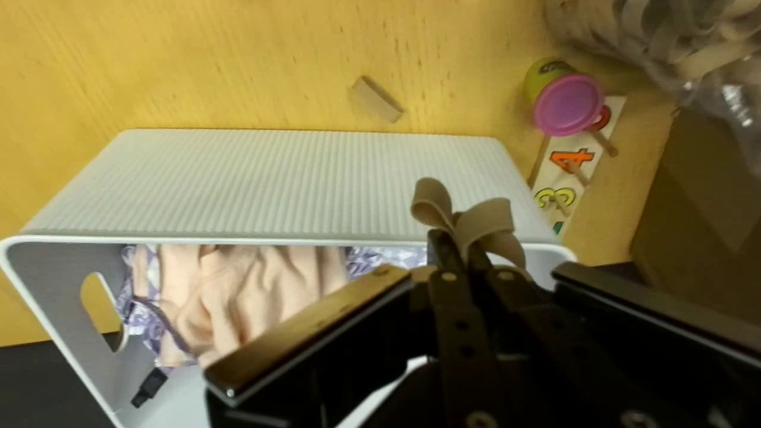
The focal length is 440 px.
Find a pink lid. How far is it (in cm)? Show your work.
Pixel: (569, 103)
Edge pixels: (534, 113), (603, 96)
Span in pixels = √((603 − 534)² + (113 − 96)²) = 71 px
True span ≈ 5.2 cm
Depth = focal length × true span / span in pixels = 440 × 5.2 / 71 = 32.2 cm
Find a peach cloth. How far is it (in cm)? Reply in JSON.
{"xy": [236, 287], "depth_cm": 31.9}
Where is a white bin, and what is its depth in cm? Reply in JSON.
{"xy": [199, 186], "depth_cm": 32.4}
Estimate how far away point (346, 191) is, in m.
0.325
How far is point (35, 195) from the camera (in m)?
0.448
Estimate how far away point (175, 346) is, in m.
0.321
